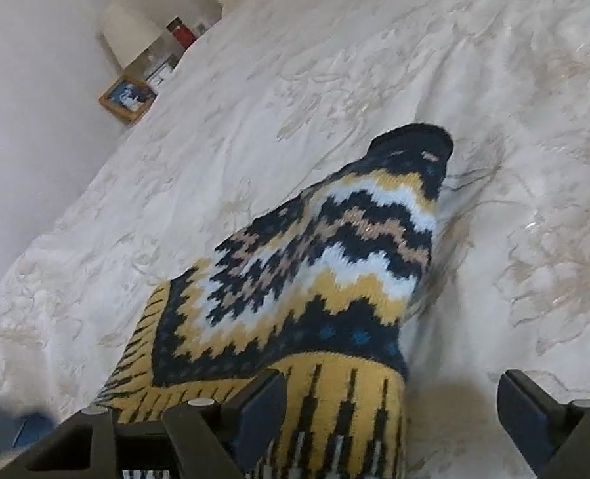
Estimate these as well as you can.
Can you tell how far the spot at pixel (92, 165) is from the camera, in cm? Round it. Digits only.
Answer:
151
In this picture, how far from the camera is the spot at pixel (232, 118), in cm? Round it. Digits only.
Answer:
60
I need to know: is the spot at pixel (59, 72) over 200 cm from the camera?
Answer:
no
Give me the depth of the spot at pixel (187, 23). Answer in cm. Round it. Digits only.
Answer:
143
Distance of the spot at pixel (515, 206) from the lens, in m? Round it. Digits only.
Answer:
0.21
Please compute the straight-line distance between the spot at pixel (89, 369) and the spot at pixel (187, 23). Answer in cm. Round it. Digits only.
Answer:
131
